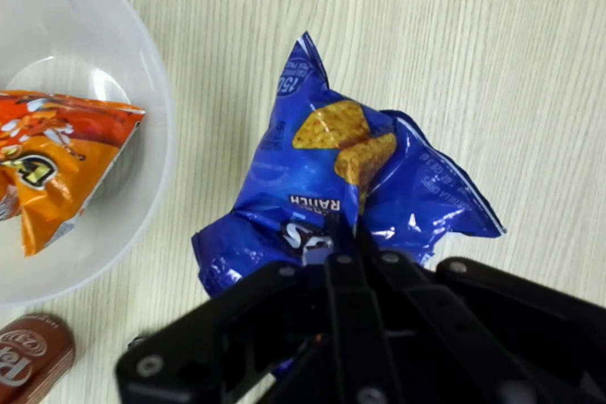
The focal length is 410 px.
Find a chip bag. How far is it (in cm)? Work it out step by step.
Pixel: (40, 143)
Edge pixels: (23, 247), (48, 94)
Apparent size = sqrt((48 - 23)^2 + (247 - 94)^2) = 155 px
True size: about 9.9 cm
Distance from the camera = focal length * true size / apparent size = 410 * 9.9 / 155 = 26.2 cm
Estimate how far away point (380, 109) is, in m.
0.300
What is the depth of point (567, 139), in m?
0.300
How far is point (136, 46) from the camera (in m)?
0.244
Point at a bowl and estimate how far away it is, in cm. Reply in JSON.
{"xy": [65, 46], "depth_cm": 28.6}
